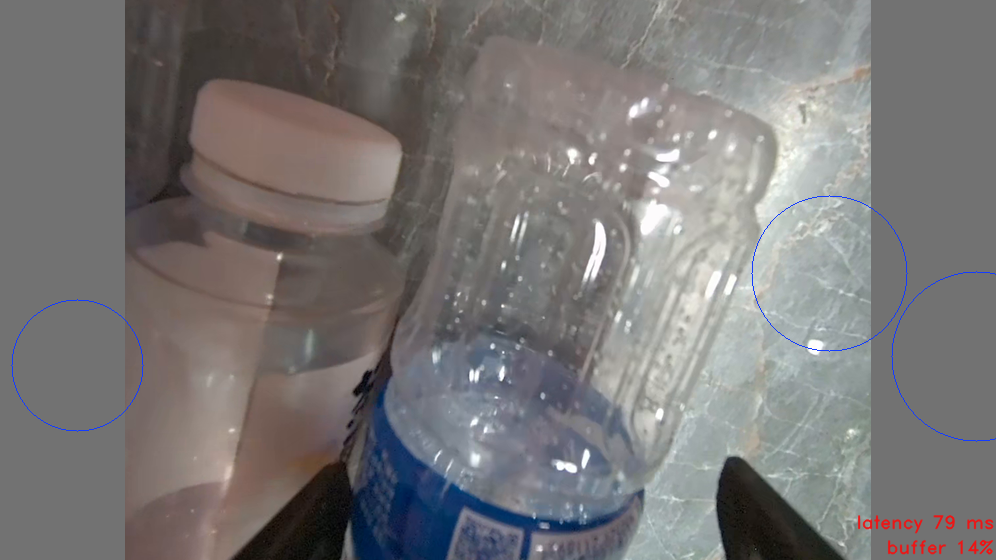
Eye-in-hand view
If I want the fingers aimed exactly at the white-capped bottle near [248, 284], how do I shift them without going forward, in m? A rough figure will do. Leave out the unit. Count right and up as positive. (-0.05, 0.04)
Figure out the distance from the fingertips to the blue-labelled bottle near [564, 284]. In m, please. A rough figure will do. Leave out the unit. 0.05
